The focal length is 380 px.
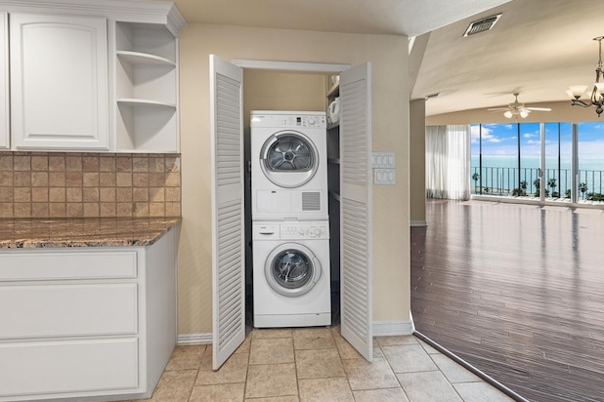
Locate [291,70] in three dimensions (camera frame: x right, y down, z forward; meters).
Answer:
(-0.08, -0.99, 2.90)

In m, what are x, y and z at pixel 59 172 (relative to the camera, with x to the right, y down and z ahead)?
(-1.74, -0.21, 2.72)

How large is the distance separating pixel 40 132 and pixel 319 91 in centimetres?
255

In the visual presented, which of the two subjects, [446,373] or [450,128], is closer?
[446,373]

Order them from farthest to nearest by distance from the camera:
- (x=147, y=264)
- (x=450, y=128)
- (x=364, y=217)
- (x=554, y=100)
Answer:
1. (x=450, y=128)
2. (x=554, y=100)
3. (x=364, y=217)
4. (x=147, y=264)

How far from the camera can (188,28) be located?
2.76 meters

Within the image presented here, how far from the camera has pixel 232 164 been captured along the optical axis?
8.77 feet

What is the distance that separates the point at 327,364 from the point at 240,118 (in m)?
1.83

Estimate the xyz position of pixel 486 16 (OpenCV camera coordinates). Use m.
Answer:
(1.79, -1.80, 3.71)

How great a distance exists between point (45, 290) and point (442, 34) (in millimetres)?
4409

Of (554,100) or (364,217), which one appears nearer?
(364,217)

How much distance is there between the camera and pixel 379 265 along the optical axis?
3.04 metres

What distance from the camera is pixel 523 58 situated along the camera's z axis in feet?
18.0

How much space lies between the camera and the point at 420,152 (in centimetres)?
797

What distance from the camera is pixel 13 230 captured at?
2.23 metres

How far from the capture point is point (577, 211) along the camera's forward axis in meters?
9.72

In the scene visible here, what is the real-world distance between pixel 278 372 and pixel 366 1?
95.0 inches

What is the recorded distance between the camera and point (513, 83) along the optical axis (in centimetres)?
726

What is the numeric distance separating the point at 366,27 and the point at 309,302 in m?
2.17

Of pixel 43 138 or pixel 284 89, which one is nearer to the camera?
pixel 43 138

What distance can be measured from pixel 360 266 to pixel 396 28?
5.80 ft

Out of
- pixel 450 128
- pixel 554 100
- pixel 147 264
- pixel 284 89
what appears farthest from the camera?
pixel 450 128

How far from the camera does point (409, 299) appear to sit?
121 inches
